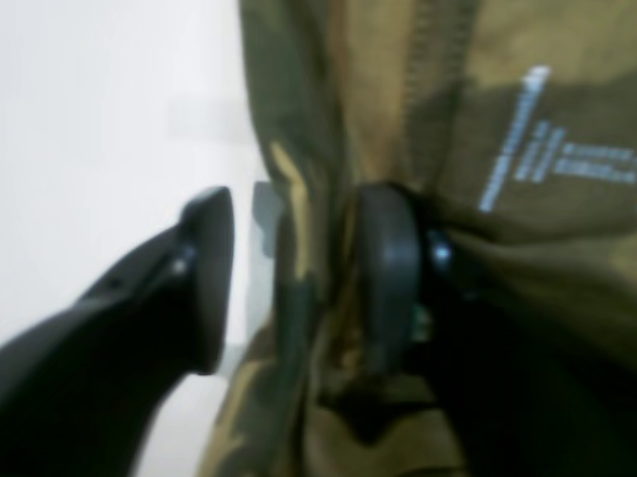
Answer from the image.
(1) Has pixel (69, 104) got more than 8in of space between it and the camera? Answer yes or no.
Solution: No
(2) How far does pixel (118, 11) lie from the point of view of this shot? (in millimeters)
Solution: 120mm
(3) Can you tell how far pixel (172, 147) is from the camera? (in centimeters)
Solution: 13.2cm
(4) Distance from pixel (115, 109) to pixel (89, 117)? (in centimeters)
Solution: 1.0cm
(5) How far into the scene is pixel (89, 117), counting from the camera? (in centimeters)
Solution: 13.4cm
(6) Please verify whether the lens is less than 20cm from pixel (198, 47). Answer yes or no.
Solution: Yes
